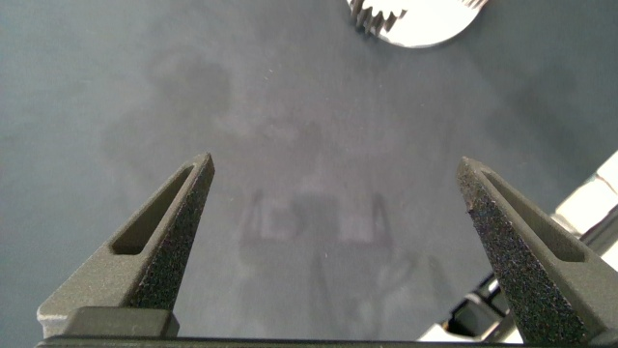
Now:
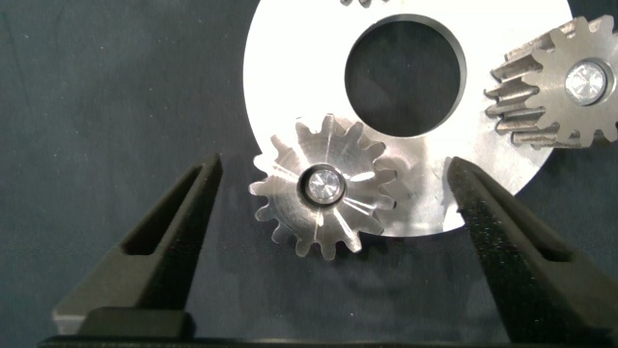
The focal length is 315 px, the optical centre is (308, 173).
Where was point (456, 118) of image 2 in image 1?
out of view
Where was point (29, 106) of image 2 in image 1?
out of view
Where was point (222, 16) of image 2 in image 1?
out of view
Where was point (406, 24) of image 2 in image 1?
out of view
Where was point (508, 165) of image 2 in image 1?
[461, 19]
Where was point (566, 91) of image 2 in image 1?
out of view
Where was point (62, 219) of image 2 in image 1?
[228, 21]
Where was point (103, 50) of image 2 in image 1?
out of view
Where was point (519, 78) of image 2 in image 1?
out of view
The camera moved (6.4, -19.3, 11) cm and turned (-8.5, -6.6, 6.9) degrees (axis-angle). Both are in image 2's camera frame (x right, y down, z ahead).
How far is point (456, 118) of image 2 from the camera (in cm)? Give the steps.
Same point in image 1: out of view, so can't triangulate
Estimated depth: about 13.2 cm
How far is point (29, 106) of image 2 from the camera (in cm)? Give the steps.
Same point in image 1: out of view, so can't triangulate
Estimated depth: about 15.0 cm
